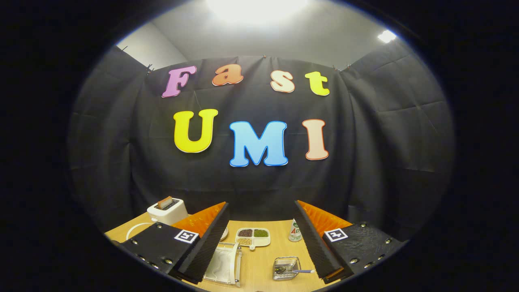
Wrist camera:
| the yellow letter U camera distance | 0.701 m |
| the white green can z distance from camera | 0.433 m |
